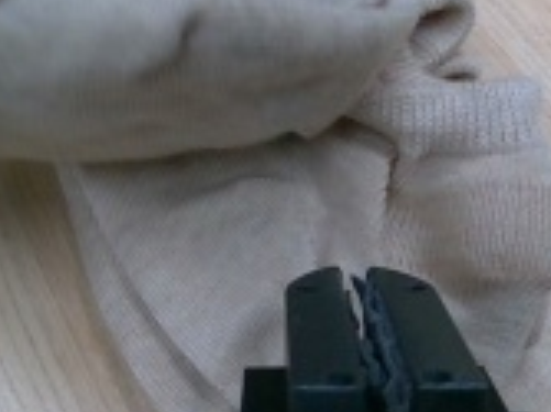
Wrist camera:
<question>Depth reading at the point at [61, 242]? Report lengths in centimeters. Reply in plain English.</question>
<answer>The scene depth at the point at [61, 242] is 14.0 centimetres.</answer>
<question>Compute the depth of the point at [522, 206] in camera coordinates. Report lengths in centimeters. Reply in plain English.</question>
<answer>The point at [522, 206] lies at roughly 9.8 centimetres from the camera.</answer>
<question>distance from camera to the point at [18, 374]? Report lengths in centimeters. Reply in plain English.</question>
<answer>The z-distance from the camera to the point at [18, 374] is 12.6 centimetres.</answer>
